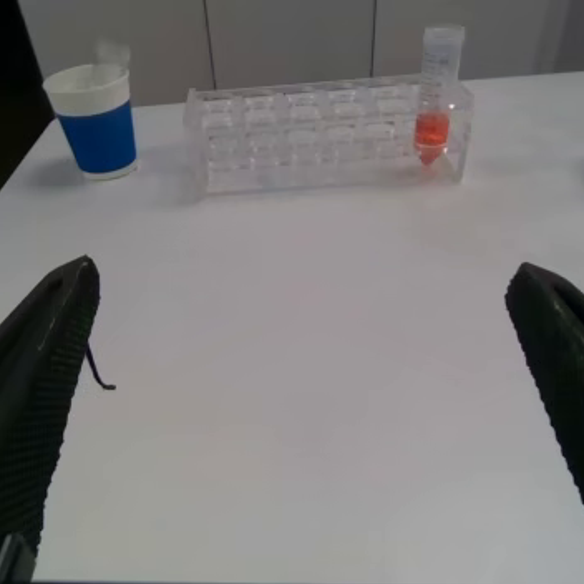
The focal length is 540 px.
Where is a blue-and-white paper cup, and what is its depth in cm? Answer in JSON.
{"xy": [87, 90], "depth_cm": 46.5}
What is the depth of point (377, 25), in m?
1.263
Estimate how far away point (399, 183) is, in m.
0.477
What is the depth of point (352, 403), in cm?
30.1
